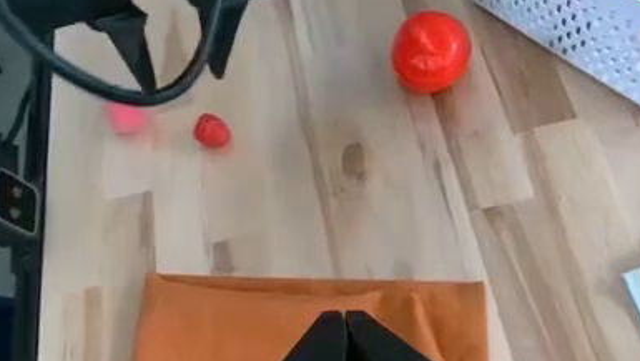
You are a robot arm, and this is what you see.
(1) If you push the red tomato-like ball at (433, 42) toward the centre of the photo, on which side of it are you, right or left?
Solution: right
(2) A puck slides from the red tomato-like ball horizontally toward the left border of the image. Will it go over the image's central vertical line?
Solution: yes
